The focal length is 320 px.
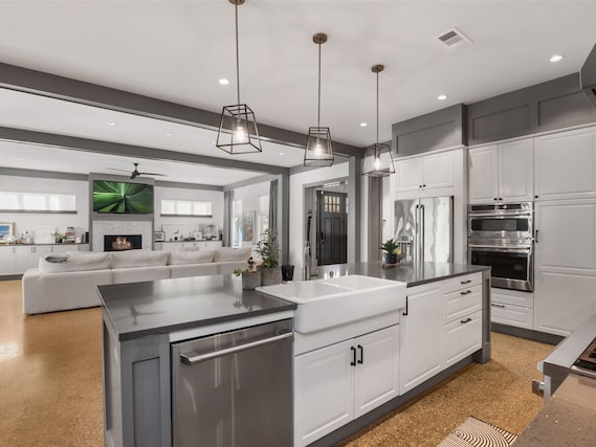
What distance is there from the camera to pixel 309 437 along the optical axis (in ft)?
5.59

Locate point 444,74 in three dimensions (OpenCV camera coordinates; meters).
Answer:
(1.56, -1.58, 3.41)

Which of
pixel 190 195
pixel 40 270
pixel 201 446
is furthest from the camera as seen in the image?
pixel 190 195

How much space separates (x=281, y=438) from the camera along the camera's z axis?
158 cm

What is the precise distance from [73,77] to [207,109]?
4.92 feet

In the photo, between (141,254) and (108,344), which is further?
(141,254)

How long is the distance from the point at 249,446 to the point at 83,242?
9.45 metres

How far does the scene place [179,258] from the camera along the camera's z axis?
5.79m

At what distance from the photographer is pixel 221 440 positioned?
1388mm

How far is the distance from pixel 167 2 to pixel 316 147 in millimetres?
1549

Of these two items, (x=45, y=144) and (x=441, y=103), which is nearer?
(x=441, y=103)

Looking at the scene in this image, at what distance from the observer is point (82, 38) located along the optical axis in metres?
2.74

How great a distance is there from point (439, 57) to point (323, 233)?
5375mm

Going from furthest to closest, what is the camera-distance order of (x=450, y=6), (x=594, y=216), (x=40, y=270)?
1. (x=40, y=270)
2. (x=594, y=216)
3. (x=450, y=6)

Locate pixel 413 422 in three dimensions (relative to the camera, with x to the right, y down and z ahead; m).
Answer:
(0.76, 1.32, 2.13)

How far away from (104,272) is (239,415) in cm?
461

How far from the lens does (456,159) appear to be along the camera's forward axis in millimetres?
4174

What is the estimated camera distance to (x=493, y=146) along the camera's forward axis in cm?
392

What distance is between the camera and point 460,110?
4150 mm

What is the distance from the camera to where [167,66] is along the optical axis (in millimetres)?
3238

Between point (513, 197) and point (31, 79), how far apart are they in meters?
5.35

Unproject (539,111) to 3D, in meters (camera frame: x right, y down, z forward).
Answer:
(2.70, -1.25, 3.58)

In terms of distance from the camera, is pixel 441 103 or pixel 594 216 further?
pixel 441 103
